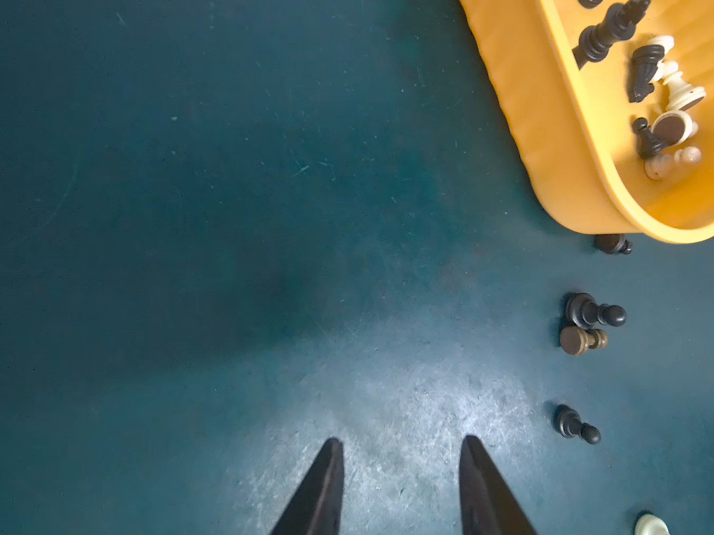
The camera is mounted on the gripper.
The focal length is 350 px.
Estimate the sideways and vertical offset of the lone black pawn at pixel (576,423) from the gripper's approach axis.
4.0 inches to the right and 3.1 inches down.

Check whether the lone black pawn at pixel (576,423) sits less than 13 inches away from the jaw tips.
Yes.

